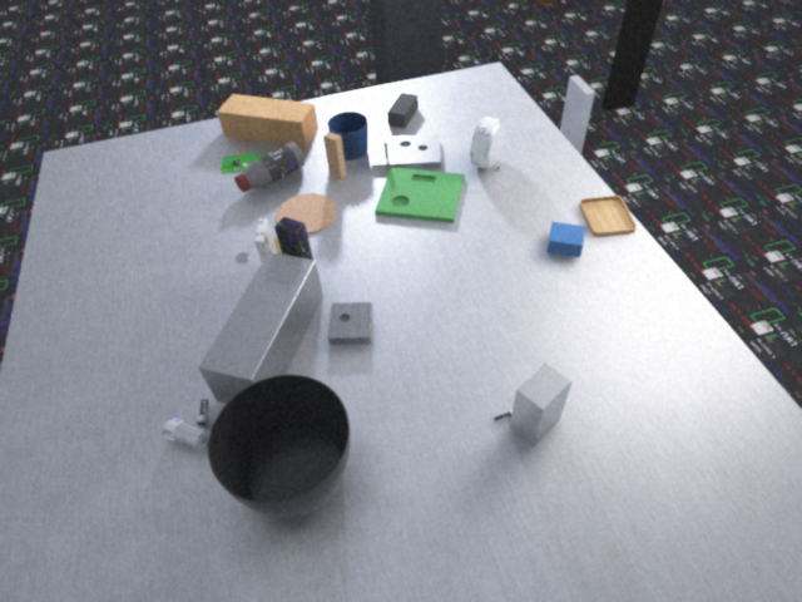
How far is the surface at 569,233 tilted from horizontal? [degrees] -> 0°
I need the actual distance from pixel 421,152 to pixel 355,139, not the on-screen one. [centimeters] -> 12 cm
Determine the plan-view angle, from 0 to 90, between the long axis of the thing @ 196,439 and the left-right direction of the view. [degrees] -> 21°
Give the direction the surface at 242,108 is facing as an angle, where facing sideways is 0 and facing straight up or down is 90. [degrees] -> 89°
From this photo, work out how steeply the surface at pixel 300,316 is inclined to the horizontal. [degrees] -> 90°
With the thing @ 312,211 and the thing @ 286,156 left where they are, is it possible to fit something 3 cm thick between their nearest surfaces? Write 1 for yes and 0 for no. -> 1
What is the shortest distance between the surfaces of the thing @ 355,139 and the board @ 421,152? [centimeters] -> 1 cm
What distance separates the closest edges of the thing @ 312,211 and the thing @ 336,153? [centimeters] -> 5 cm
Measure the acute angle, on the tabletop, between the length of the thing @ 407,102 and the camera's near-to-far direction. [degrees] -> 24°
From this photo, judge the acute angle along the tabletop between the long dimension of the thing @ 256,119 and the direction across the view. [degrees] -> 16°
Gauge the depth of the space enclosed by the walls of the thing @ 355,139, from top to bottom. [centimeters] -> 6 cm
